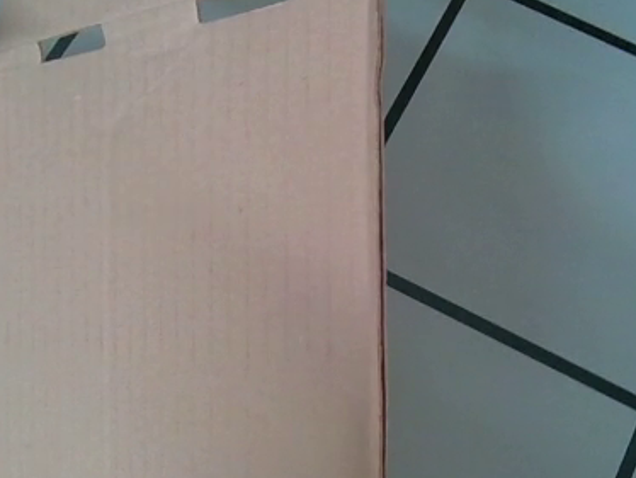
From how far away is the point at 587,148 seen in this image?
19.5cm

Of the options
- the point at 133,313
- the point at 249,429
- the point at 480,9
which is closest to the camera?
the point at 249,429

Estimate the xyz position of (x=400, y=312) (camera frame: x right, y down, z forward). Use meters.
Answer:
(0.023, 0.020, 0.183)

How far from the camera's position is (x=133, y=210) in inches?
6.56

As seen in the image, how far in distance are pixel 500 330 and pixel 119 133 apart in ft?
0.36

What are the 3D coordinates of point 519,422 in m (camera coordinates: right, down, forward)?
(0.054, 0.049, 0.172)

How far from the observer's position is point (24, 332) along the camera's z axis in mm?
177

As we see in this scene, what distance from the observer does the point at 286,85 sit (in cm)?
14.8

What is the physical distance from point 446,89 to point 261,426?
116mm

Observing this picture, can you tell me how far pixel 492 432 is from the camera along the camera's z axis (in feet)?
0.56

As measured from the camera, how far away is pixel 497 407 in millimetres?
174

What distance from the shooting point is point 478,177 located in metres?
0.19

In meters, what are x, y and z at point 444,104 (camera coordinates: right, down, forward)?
(0.038, -0.040, 0.202)

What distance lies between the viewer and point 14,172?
0.18 metres

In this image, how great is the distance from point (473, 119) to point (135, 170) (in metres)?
0.10

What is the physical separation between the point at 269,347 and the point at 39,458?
7.3 cm

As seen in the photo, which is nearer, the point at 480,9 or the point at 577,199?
the point at 577,199

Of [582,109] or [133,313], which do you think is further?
[582,109]

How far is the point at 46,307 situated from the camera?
17.6cm

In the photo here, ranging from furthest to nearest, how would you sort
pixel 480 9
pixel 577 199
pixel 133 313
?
pixel 480 9, pixel 577 199, pixel 133 313

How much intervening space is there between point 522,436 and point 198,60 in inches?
4.90

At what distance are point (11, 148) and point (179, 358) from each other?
0.249 ft

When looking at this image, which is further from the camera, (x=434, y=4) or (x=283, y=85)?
(x=434, y=4)
